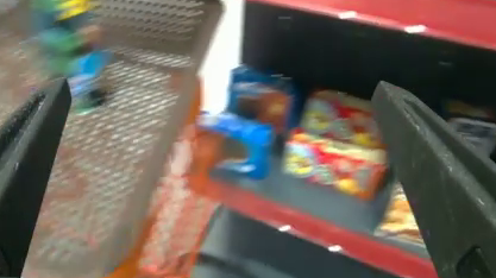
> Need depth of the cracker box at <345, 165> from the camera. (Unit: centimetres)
64.4 cm, roughly.
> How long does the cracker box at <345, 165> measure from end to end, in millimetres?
158 mm or so.
